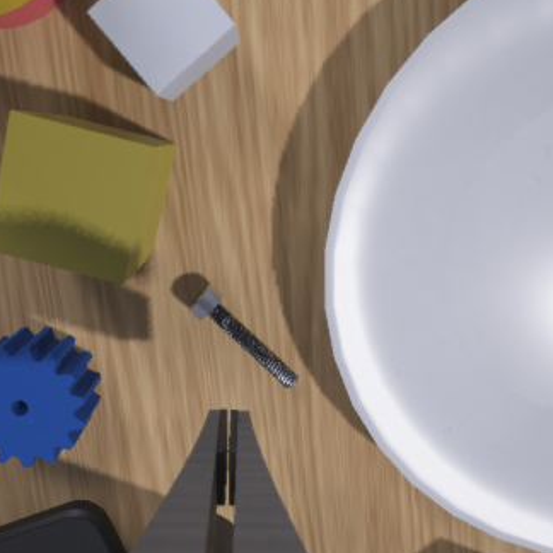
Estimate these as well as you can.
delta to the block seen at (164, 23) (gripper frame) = 17 mm to the left, then 104 mm up, then 20 mm forward
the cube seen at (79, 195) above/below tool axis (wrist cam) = 61 mm up
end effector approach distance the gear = 28 mm
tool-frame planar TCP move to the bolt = 2 mm to the right, then 12 mm up
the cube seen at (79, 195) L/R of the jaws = left
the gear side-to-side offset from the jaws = 63 mm to the left
